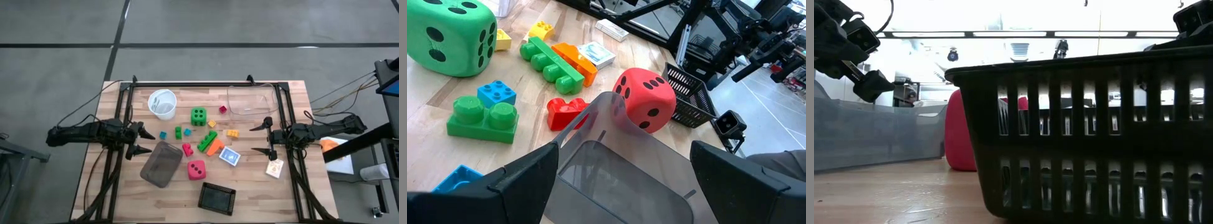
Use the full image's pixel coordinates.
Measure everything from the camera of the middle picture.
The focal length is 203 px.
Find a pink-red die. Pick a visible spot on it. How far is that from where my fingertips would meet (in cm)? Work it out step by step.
Where the fingertips would meet: pixel (627, 149), depth ≈ 11.0 cm
Pink-red die: pixel (645, 100), depth ≈ 28.7 cm
Ahead = object depth - fingertip depth = 28.7 - 11.0 = 17.7 cm
Right of the fingertips ≈ 4.3 cm
Down from the fingertips ≈ -3.9 cm
Straight-line distance = sqrt(ahead^2 + right^2 + down^2) = sqrt(17.7^2 + 4.3^2 + (-3.9)^2) = 18.6 cm
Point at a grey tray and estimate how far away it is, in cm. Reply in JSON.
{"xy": [619, 161], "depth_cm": 28.1}
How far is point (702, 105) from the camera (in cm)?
44.9
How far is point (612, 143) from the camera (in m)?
0.285
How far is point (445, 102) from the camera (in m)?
0.235
